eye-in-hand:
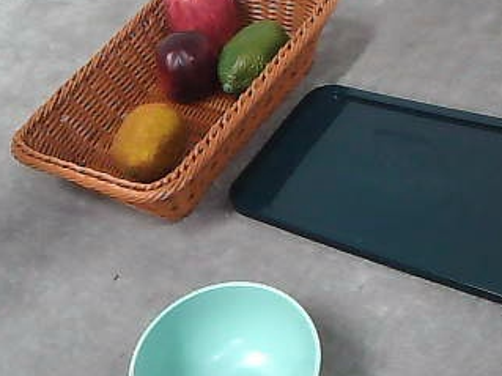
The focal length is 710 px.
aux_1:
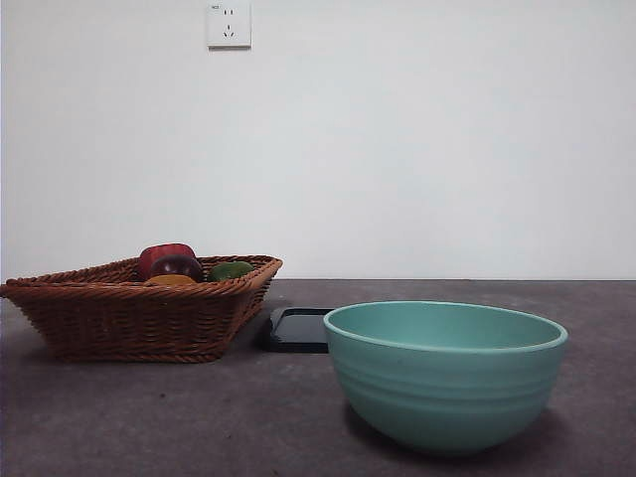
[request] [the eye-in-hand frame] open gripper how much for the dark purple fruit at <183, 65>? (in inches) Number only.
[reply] 2
